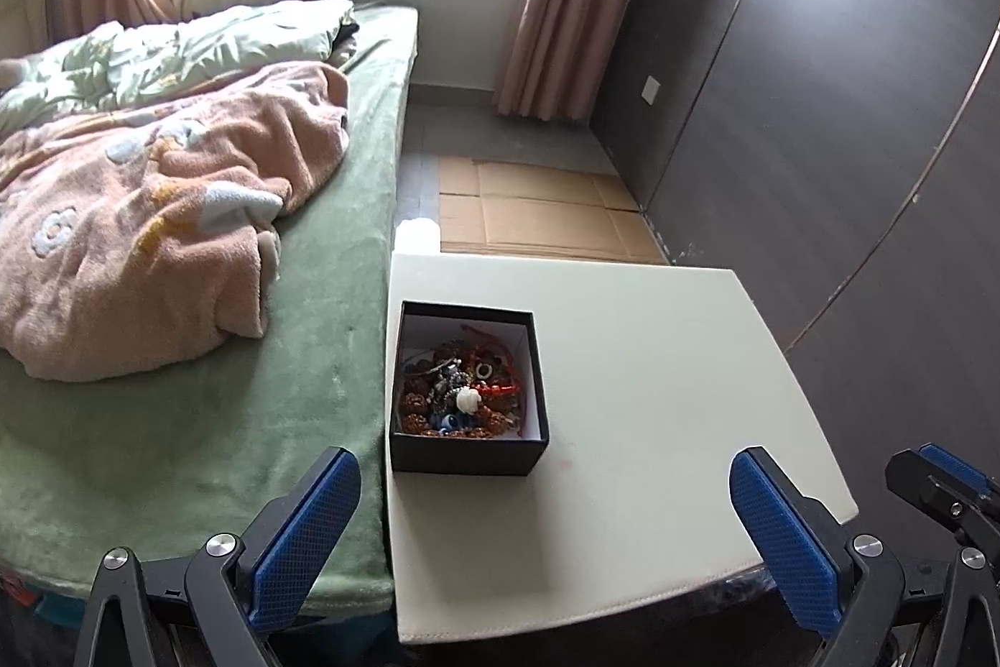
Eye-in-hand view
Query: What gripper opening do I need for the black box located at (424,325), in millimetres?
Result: Probably around 108 mm.
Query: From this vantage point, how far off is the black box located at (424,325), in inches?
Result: 13.5 in from the camera.
